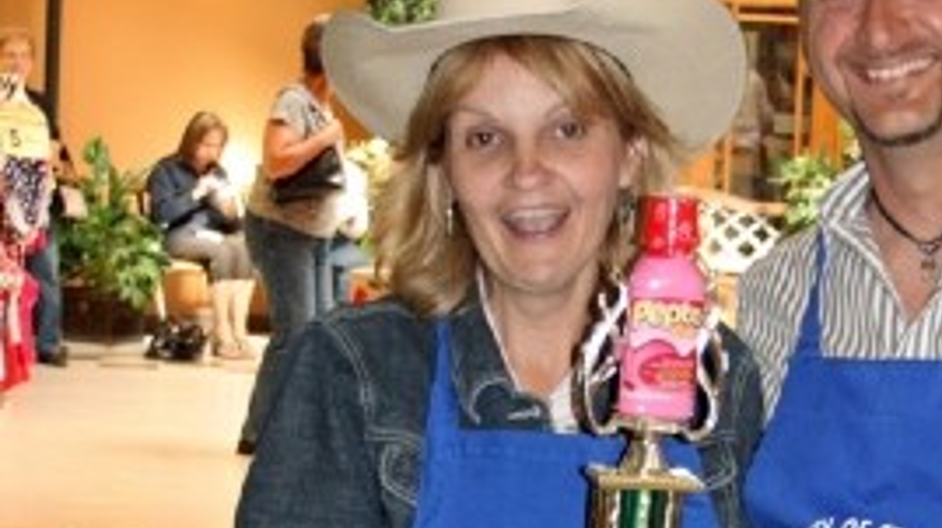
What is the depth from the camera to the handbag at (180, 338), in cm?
1773.4
